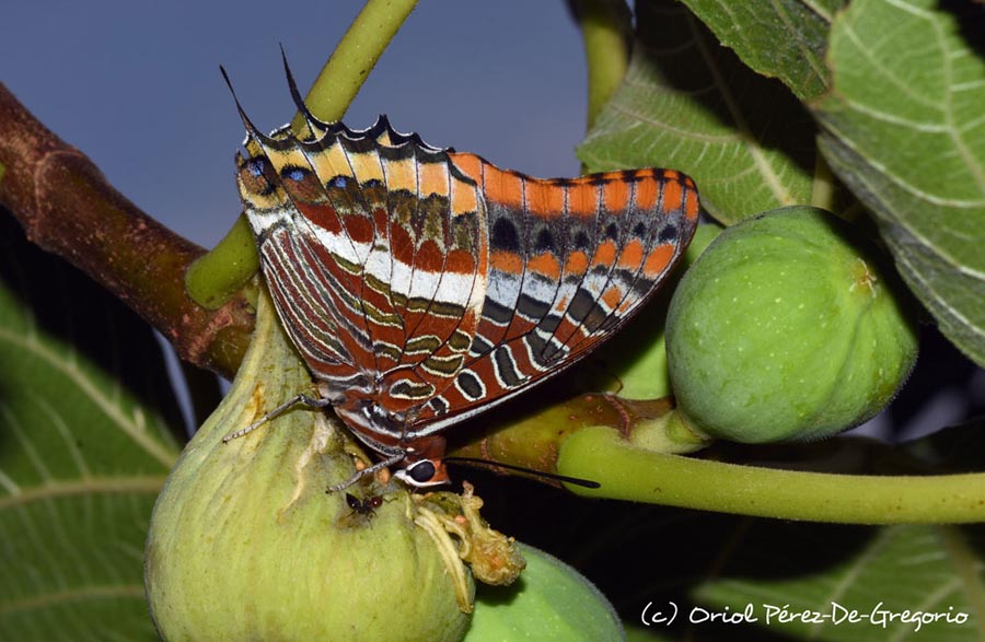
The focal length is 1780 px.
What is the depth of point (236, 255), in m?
0.213
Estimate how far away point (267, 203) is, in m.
0.210
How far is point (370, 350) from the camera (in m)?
0.225
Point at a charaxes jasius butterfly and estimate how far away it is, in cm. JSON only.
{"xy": [443, 271], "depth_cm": 21.6}
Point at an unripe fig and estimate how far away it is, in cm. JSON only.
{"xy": [788, 329], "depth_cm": 19.8}
